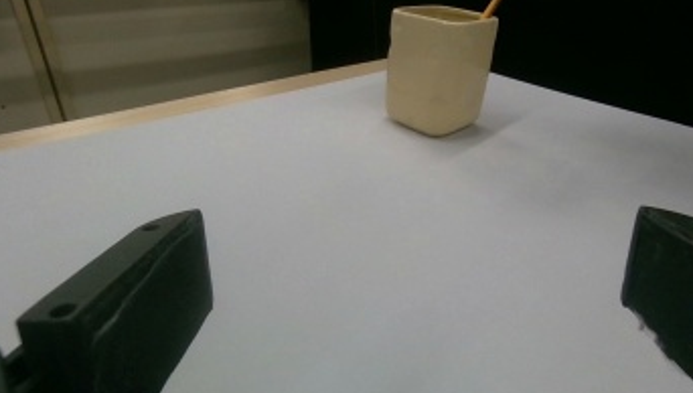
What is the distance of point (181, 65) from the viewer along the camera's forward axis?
1.539m

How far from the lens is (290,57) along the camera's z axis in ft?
6.019

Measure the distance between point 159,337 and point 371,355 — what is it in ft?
0.498

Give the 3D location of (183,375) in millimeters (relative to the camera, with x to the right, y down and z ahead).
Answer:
(-72, 79, 197)

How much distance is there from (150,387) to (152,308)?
1.2cm

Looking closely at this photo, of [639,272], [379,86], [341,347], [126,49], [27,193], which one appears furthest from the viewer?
[126,49]

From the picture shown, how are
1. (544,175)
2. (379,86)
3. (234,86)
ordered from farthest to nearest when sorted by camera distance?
(234,86)
(379,86)
(544,175)

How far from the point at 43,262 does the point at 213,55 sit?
4.859 ft

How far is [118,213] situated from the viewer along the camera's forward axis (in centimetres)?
30.0

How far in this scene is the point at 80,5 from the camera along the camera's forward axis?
1.274 meters

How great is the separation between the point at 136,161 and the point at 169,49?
128.5cm

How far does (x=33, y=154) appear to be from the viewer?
0.363 m

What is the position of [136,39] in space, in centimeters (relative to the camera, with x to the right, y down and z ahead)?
(-65.6, -49.4, 141.1)

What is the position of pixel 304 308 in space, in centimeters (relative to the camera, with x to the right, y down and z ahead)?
(-2.1, 6.0, 23.4)

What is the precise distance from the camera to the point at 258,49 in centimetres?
171.3

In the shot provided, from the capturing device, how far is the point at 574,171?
0.385 metres

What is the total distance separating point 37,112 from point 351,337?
1.446 m

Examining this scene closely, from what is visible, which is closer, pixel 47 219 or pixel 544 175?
pixel 47 219

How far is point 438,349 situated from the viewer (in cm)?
21.3

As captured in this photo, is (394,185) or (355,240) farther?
(394,185)

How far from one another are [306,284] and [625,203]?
10.52 inches

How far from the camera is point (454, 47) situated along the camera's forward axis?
0.379 meters

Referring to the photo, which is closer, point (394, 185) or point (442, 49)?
point (394, 185)
